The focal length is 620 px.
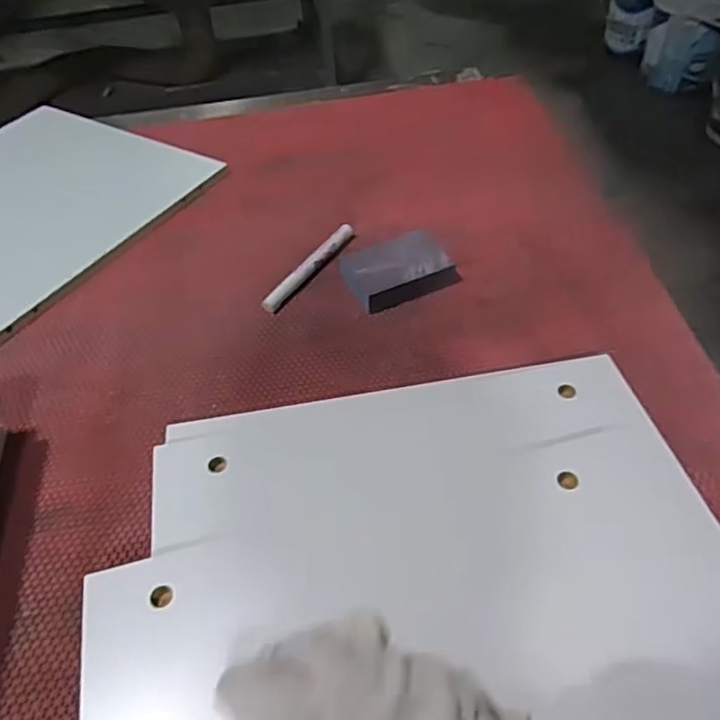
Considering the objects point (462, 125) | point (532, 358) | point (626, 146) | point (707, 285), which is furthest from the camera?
point (626, 146)

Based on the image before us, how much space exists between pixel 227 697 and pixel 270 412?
238 millimetres

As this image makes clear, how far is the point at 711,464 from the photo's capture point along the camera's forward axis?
0.48m

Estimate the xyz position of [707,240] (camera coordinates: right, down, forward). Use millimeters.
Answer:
(1066, -365, 1907)

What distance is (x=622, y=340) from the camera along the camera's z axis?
572 millimetres

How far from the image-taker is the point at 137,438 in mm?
538

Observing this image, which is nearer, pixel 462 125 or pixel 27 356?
pixel 27 356

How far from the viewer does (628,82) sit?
7.305ft

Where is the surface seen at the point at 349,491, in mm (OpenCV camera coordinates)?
(-8, 101, 477)

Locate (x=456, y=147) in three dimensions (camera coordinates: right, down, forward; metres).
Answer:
(0.119, -0.260, 0.761)

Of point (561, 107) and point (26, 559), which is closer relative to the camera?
point (26, 559)

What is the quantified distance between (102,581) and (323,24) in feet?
7.21

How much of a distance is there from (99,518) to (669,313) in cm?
53.2

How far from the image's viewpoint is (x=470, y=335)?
0.59 metres

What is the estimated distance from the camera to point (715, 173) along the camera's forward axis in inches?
76.22

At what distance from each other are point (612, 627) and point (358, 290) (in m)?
0.38

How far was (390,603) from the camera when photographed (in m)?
0.42

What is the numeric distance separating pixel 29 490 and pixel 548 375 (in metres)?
0.44

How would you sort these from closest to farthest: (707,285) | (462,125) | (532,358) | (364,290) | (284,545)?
(284,545)
(532,358)
(364,290)
(462,125)
(707,285)

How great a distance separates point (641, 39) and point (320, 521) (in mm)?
2341

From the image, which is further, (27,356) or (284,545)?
(27,356)

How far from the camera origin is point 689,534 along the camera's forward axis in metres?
0.42

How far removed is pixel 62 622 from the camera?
17.30 inches
